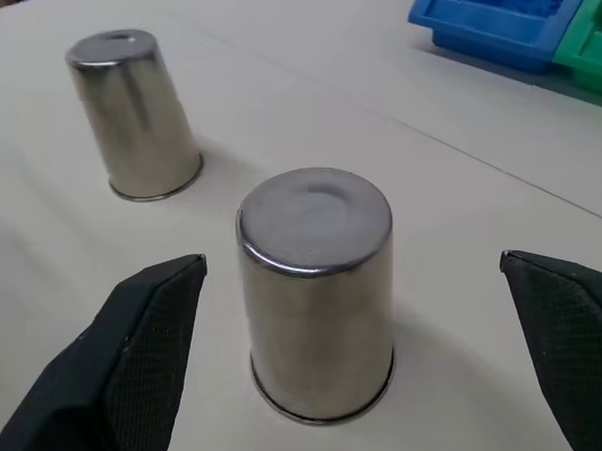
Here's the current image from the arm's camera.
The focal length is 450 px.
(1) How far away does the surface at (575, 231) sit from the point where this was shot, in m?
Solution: 0.227 meters
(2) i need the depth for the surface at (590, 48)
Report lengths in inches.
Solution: 11.5 inches
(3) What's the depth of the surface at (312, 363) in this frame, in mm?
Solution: 144 millimeters
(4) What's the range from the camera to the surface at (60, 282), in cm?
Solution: 22.0 centimeters
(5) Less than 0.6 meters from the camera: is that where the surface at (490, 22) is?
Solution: yep
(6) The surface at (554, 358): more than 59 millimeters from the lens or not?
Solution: yep
